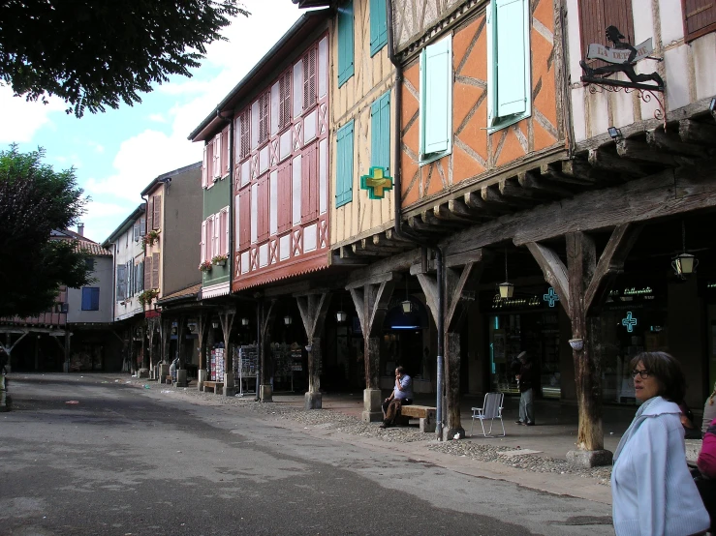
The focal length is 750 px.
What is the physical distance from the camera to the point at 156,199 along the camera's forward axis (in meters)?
38.2

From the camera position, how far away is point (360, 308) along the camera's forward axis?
16359 mm

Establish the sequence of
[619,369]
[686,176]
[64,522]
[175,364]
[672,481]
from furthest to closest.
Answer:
1. [175,364]
2. [619,369]
3. [686,176]
4. [64,522]
5. [672,481]

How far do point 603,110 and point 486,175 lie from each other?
2366mm

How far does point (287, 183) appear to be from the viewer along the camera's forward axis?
1873 centimetres

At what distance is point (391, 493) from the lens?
8.06 meters

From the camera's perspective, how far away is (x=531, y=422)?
14.2 metres

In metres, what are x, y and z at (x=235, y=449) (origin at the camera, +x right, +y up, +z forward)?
(-1.89, -2.81, 11.65)

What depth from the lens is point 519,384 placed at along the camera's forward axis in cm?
1452

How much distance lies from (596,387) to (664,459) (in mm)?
6684

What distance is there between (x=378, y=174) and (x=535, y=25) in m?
4.36

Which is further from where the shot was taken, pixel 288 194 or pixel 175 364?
pixel 175 364

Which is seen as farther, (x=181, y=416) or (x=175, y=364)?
(x=175, y=364)

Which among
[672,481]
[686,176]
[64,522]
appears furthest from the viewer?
[686,176]

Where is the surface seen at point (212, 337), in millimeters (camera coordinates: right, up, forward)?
(-5640, -2688, 29250)

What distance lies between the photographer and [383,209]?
13664mm

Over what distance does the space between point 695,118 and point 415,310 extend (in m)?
14.0

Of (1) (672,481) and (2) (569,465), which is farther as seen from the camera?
(2) (569,465)

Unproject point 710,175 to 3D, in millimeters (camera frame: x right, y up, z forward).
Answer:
(3573, 937, 7637)

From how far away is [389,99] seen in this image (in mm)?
13641

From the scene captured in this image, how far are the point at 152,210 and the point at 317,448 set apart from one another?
29340mm

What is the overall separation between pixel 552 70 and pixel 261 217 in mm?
12592

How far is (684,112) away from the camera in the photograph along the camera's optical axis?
23.2ft
